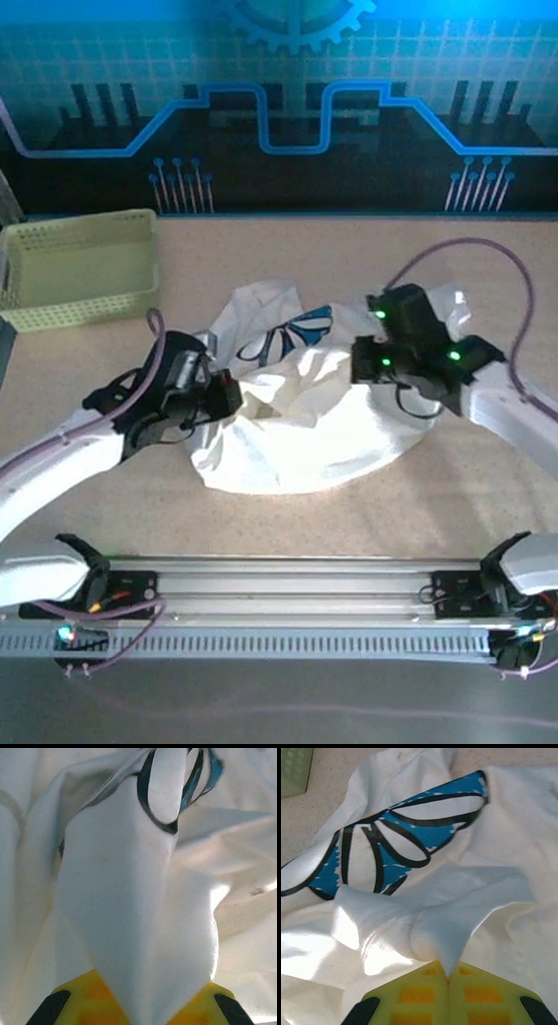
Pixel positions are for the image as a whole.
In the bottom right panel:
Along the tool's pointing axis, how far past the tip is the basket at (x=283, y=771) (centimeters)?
32 cm.
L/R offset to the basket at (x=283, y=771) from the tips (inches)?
10 in to the left.
